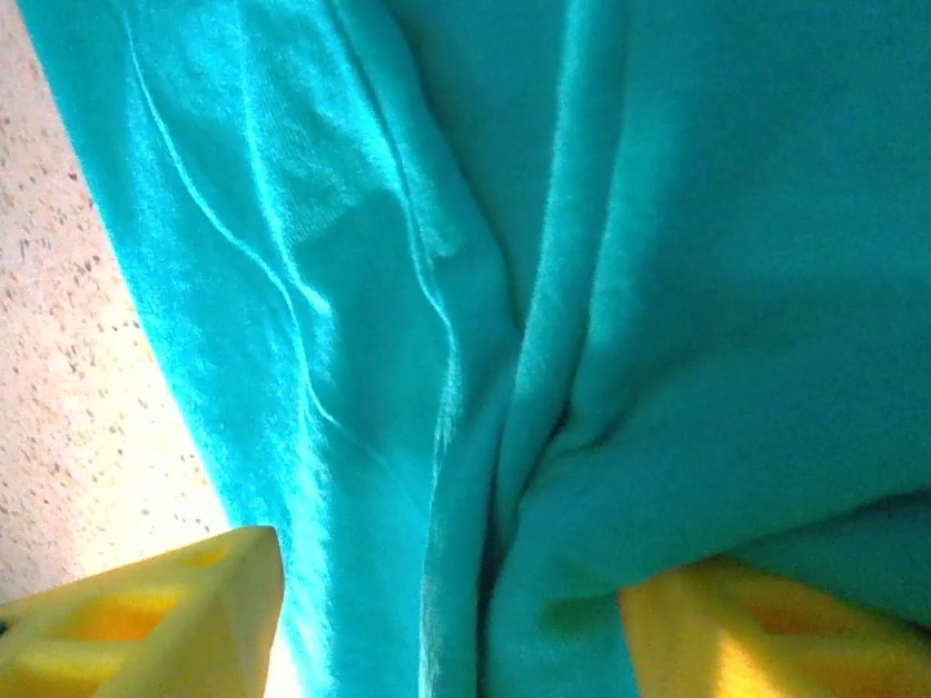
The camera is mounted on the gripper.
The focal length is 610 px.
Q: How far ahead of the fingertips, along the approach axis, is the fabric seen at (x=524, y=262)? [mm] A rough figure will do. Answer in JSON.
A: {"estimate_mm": 15}
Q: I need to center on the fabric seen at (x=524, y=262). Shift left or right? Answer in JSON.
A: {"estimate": "right"}
